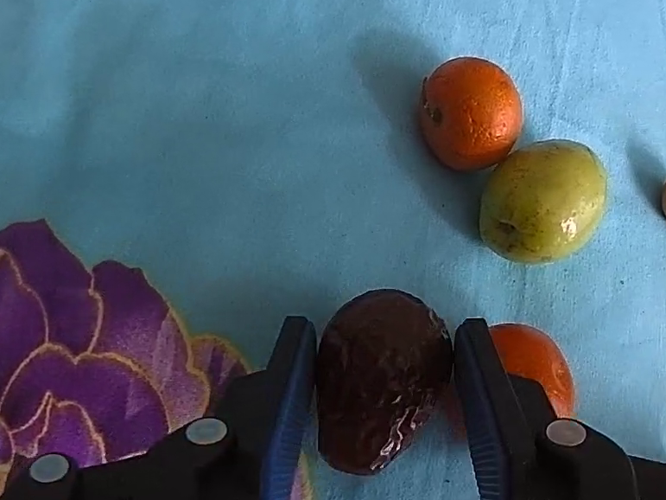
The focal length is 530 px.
To pass between the green fruit at [544, 196] and the dark wrinkled date without going around either, which side of the dark wrinkled date should the fingers skim past, right or left?

Right

Moving your eyes upward from the bottom of the picture, which do you hit first: the green fruit at [544, 196] or the dark wrinkled date?

The dark wrinkled date

Which side of the blue floral cloth at [50, 95] would you tap to send it toward the middle of the picture, right or left?

Left

